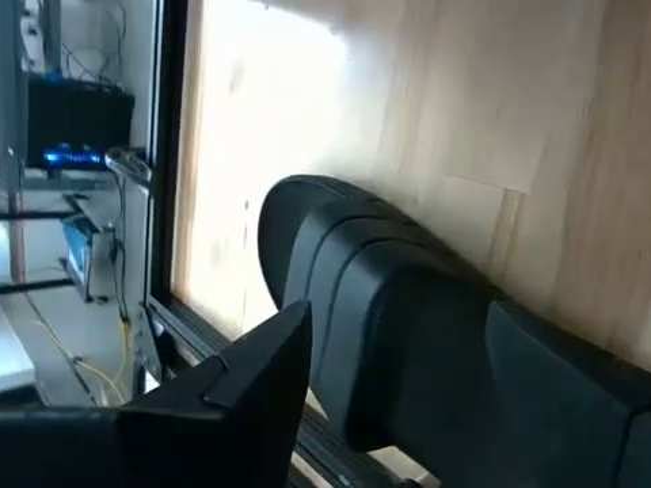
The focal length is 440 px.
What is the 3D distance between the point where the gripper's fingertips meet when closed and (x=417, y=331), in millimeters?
81

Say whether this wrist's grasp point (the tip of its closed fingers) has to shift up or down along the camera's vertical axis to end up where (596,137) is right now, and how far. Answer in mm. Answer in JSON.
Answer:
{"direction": "up", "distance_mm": 61}

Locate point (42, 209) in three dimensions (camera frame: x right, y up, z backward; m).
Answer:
(-1.726, 0.211, -2.862)

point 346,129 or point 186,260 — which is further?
point 186,260

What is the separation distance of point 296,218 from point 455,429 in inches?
5.03

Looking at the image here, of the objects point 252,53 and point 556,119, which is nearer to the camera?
point 556,119

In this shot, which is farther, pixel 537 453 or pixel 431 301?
pixel 431 301

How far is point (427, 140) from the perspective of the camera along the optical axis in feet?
0.70

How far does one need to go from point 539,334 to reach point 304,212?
16.1 cm

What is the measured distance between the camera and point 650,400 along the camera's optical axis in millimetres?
56

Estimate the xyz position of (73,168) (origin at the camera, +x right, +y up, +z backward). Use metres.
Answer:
(-1.399, 0.421, -2.596)

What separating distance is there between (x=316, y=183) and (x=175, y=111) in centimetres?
21.9

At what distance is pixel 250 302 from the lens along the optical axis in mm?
341

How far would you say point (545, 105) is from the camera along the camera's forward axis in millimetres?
171

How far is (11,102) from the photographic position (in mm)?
2363

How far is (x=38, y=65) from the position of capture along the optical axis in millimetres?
2493

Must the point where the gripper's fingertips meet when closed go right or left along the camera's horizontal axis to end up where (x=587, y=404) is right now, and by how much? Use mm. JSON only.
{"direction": "right", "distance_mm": 19}

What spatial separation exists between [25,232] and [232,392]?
3600mm

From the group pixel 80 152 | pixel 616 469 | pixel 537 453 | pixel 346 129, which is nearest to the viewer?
pixel 616 469

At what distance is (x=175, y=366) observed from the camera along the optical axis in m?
0.43

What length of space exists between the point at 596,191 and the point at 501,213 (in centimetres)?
4.0

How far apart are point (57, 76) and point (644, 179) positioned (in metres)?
2.98

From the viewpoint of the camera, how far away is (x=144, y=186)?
1.357 feet

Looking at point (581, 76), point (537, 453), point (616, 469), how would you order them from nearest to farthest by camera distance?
point (616, 469) < point (537, 453) < point (581, 76)

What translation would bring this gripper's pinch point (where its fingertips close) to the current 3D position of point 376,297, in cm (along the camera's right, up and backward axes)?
(-0.1, -0.1, -6.1)

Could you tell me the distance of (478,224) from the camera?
0.20 metres

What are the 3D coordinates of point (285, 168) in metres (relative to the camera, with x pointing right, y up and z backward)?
(-0.026, 0.050, -0.297)
